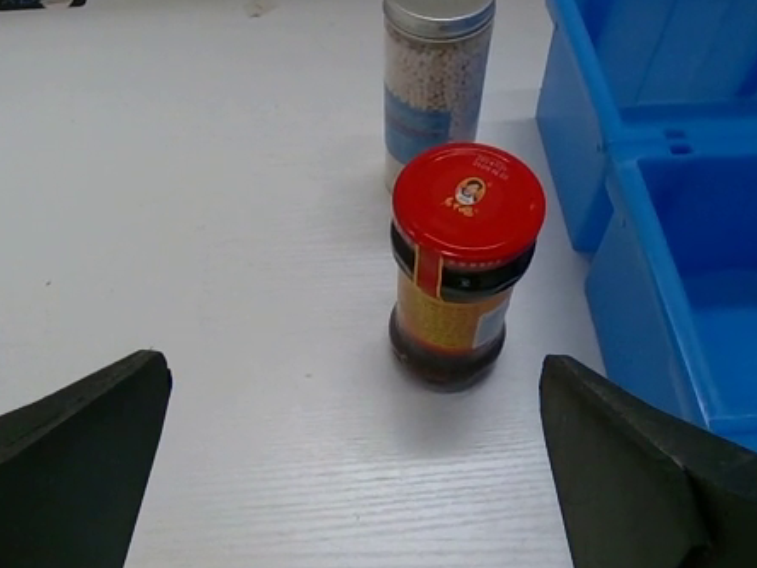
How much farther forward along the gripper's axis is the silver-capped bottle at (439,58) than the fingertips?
23.5 cm

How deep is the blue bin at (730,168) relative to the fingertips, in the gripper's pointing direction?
18.3 cm

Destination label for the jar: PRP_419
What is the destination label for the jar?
PRP_419

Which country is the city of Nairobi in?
Nairobi is in Kenya.

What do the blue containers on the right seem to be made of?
They seem to be made of plastic.

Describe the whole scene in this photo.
A jar with a red lid stands on a pale surface, with a clear container of small light-coloured grains behind it. Blue bins are on the right. Two dark gripper fingers reach in from the bottom corners.

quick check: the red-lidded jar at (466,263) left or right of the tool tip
right

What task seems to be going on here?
The gripper seems to be getting ready to pick up the jar in front of it.

